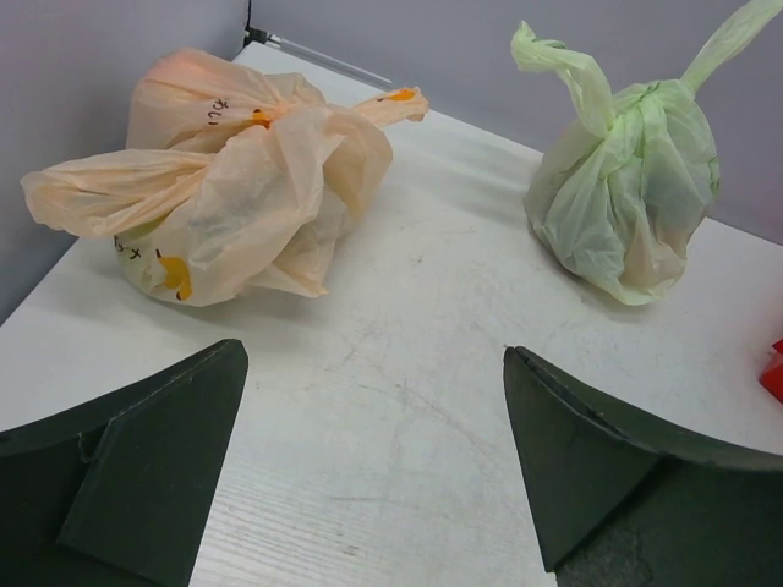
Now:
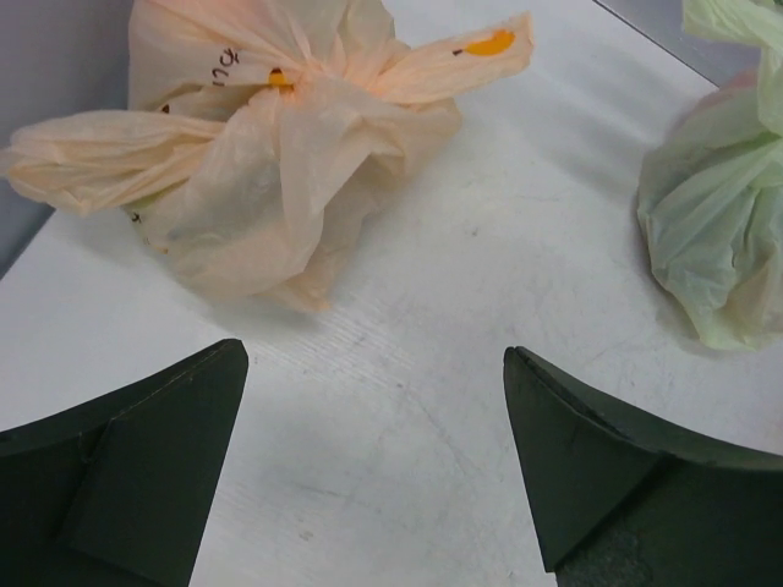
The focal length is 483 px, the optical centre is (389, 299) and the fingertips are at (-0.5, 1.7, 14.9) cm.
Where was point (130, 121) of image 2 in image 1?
[140, 156]
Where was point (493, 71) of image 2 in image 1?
[409, 109]
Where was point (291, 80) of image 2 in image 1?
[269, 116]
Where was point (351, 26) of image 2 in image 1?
[300, 93]
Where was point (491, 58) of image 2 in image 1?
[404, 101]
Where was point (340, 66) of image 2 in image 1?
[304, 105]
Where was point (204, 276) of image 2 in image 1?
[223, 256]
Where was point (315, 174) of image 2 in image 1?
[313, 144]
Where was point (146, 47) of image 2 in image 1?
[149, 109]
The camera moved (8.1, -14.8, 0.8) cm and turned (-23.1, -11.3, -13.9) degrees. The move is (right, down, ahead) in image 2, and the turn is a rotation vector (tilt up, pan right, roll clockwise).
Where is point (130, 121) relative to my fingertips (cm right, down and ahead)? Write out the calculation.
Match in image 1: (140, 156)
Lens distortion: small
Without the rotation = (140, 156) rotated by (23.1, 11.3, 13.9) degrees = (277, -135)
Parallax in y = -135 - 121 = -256 px
Pixels from centre = -135 - 299 = -434 px
Depth = (focal length * move down - pixels from centre * move ahead) / parallax = (483 * (-14.8) - (-434) * 0.8) / (-256) = (-7148.4 - (-347.2)) / (-256) = -6801.2 / (-256) = 26.6 cm
Right of the camera: about -14.4 cm
Down from the camera: about -9.9 cm
From the fingertips = (right, down, depth) - fingertips = (-14.4, -9.9, 26.6) - (-0.5, 1.7, 14.9) = (-13.9, -11.6, 11.7) cm
If I closed now, would that point be between the fingertips? no
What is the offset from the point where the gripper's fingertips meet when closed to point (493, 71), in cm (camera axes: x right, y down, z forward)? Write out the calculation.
Match in image 1: (409, 109)
Lens distortion: small
Without the rotation = (409, 109) rotated by (23.1, 11.3, 13.9) degrees = (621, -163)
Parallax in y = -163 - 71 = -234 px
Pixels from centre = -163 - 299 = -462 px
Depth = (focal length * move down - pixels from centre * move ahead) / parallax = (483 * (-14.8) - (-462) * 0.8) / (-234) = (-7148.4 - (-369.6)) / (-234) = -6778.8 / (-234) = 29.0 cm
Right of the camera = (x - centre x) * depth / focal length = (493 - 389) * 29.0 / 483 = 6.2 cm
Down from the camera = (y - centre y) * depth / focal length = (71 - 299) * 29.0 / 483 = -13.7 cm
From the fingertips = (right, down, depth) - fingertips = (6.2, -13.7, 29.0) - (-0.5, 1.7, 14.9) = (6.7, -15.4, 14.1) cm
If I closed now, would that point be between the fingertips? no
